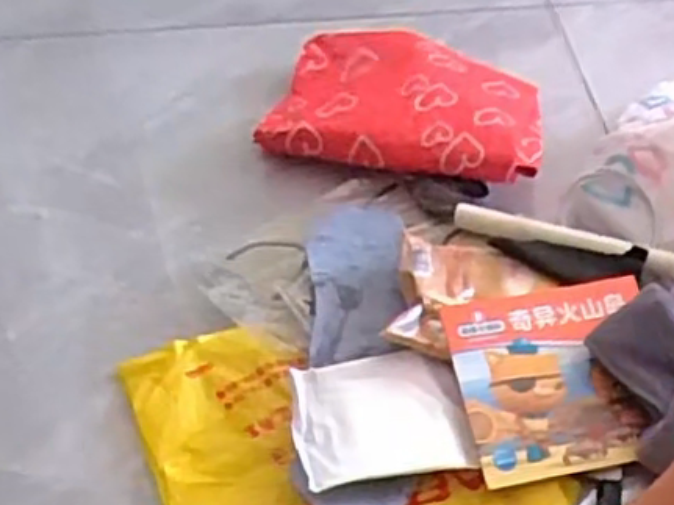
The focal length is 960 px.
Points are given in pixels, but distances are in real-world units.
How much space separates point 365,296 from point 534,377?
6.08 inches

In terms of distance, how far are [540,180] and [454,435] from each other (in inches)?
11.72

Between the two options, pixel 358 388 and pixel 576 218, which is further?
pixel 576 218

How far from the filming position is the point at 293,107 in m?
0.920

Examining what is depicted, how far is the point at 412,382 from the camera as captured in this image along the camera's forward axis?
0.668m

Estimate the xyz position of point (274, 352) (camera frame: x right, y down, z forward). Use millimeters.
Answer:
(-45, 75, 724)

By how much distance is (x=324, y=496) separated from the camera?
0.600 m

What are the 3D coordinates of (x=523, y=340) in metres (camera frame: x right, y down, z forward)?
(0.131, 0.061, 0.665)

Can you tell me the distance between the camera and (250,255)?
810mm

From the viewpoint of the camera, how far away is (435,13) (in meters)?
1.111

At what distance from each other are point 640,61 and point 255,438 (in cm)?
68.6

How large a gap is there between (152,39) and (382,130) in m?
0.361

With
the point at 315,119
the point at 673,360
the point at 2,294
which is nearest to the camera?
the point at 673,360

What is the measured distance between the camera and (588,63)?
1.087 metres

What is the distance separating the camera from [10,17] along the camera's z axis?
49.12 inches

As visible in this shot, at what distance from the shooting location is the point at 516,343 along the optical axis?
0.664 m

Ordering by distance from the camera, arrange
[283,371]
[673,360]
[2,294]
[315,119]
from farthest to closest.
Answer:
1. [315,119]
2. [2,294]
3. [283,371]
4. [673,360]

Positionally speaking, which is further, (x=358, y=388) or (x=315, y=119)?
(x=315, y=119)

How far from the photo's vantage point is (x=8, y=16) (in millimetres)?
1246

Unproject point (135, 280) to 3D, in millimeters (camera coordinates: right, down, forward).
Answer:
(-158, 25, 802)

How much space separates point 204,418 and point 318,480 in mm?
122

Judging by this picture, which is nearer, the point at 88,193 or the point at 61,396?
the point at 61,396

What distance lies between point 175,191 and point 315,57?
0.223 meters
